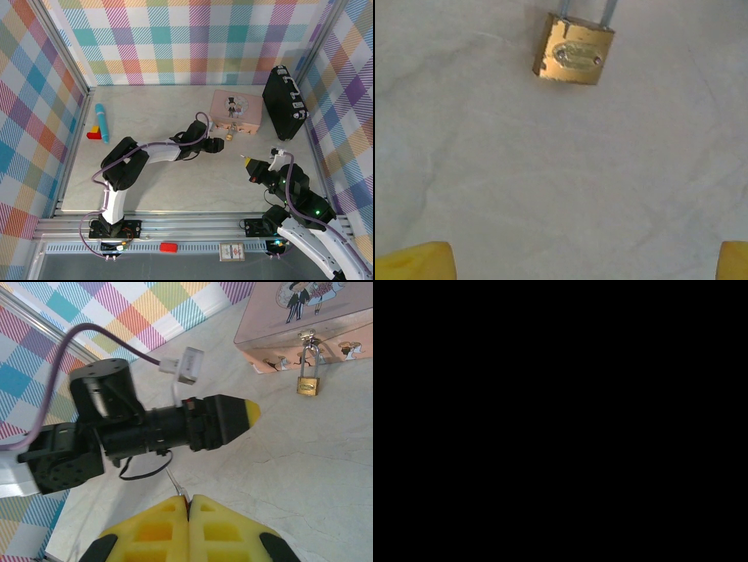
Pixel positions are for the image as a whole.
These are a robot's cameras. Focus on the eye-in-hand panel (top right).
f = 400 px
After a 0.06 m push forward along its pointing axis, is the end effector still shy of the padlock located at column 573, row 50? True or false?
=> true
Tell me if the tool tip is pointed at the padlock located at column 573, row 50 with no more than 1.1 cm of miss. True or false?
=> false
